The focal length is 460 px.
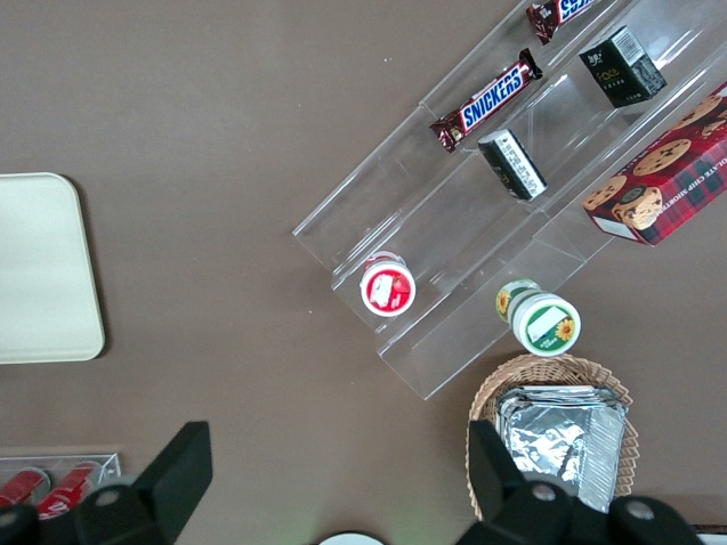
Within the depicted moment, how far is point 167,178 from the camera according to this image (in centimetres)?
58.3

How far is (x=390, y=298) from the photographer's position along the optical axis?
0.409m

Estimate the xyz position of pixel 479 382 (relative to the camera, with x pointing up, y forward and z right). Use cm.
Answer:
(-16.0, 65.7, 16.9)

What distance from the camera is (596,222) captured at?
0.443m

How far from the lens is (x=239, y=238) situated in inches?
23.72

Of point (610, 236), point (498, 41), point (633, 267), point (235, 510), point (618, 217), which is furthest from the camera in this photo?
point (235, 510)

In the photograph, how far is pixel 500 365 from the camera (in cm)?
63.1

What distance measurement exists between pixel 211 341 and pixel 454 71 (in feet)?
1.566

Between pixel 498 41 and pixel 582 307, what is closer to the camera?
pixel 498 41

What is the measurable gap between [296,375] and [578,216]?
16.62 inches

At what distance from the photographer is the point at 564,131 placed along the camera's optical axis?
56.5 centimetres

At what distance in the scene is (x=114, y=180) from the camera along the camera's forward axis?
585 millimetres

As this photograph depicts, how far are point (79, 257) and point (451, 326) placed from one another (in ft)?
1.609

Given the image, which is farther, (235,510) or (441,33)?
(235,510)

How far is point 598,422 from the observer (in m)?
0.573

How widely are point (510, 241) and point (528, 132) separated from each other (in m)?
0.137

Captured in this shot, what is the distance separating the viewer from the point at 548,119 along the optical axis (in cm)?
56.0

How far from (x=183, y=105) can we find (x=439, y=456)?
59.8 cm

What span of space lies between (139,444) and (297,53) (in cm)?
59.1

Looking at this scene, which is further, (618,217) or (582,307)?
(582,307)

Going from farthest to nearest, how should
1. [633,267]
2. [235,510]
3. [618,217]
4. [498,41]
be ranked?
1. [235,510]
2. [633,267]
3. [498,41]
4. [618,217]

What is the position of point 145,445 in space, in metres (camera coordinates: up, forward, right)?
(-0.256, 0.682, -0.322)

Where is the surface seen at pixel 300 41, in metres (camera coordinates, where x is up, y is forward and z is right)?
(0.276, 0.542, -0.075)
